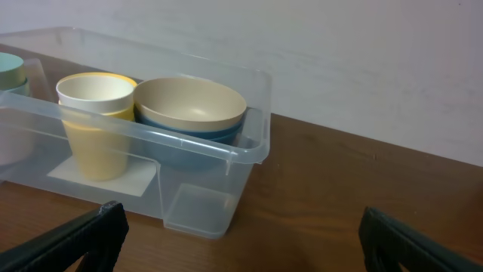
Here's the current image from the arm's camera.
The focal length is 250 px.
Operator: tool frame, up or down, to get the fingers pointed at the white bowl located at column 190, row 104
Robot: Down
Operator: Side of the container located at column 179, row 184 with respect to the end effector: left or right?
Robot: Left
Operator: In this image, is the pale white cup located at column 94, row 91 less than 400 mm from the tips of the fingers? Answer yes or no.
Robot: Yes
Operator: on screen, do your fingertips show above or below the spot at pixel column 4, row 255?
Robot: Above
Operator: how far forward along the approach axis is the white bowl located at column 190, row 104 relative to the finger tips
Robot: About 327 mm
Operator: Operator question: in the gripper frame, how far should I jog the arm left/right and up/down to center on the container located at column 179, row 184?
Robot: Left by 57 mm, down by 69 mm
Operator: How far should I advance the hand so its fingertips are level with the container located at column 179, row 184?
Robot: About 121 mm
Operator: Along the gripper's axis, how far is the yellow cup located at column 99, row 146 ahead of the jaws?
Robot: About 126 mm
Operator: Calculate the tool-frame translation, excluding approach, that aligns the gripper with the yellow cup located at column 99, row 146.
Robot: Left by 129 mm, down by 32 mm
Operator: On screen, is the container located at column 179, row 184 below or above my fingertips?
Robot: Above
